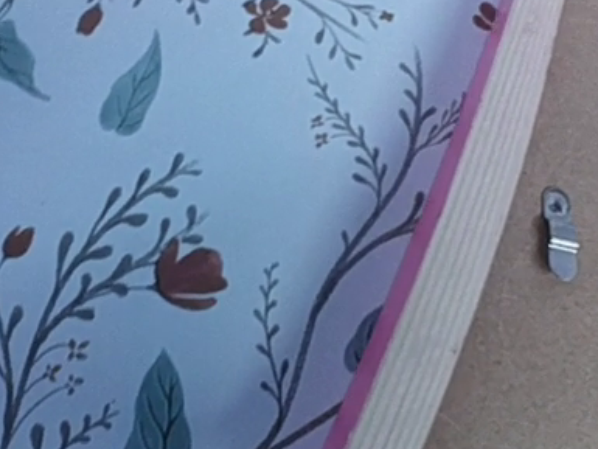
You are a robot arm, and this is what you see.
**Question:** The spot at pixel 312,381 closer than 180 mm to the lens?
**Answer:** Yes.

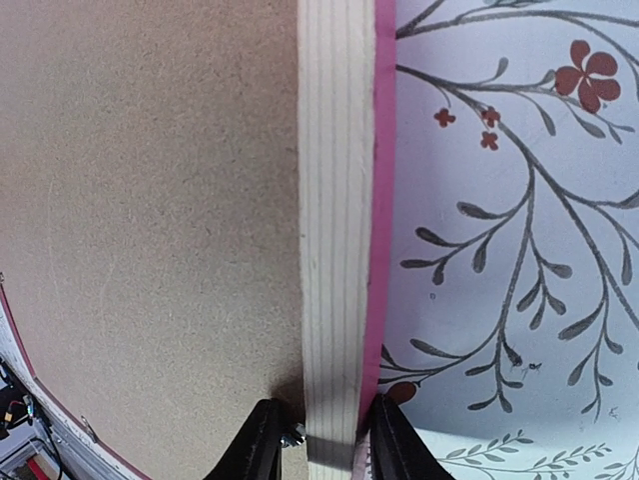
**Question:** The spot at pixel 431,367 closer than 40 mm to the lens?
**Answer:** No.

